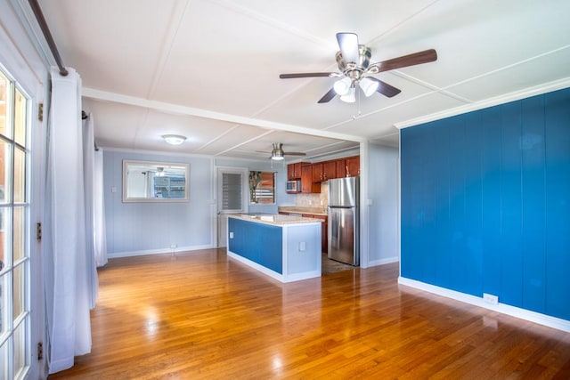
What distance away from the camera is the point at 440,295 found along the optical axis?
358cm

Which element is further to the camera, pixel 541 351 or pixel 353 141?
pixel 353 141

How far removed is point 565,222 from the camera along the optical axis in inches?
102

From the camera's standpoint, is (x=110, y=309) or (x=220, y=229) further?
(x=220, y=229)

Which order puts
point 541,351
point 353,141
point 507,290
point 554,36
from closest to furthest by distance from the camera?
point 554,36, point 541,351, point 507,290, point 353,141

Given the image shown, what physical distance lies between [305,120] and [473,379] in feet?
10.3

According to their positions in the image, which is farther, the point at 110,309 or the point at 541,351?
the point at 110,309

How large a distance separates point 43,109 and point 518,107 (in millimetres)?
4269

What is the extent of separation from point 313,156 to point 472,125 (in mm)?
4032

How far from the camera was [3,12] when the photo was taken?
125 centimetres

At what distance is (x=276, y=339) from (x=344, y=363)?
0.64 m

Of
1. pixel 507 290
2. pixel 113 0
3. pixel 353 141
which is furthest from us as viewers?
pixel 353 141

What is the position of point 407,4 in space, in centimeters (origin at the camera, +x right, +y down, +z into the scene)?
(69, -104, 154)

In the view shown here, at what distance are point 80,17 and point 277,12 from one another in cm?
119

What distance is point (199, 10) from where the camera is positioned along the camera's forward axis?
1.60 metres

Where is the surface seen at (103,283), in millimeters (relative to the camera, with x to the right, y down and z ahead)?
(-2695, 1391, 4074)

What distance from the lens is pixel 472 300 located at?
326 centimetres

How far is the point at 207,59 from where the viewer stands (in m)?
2.14

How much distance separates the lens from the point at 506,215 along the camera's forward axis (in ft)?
9.81

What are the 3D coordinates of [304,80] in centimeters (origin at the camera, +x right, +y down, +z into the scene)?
(17, -100, 249)

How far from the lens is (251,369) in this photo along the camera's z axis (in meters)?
2.03

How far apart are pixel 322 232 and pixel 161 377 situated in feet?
15.5

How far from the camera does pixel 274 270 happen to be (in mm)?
4328
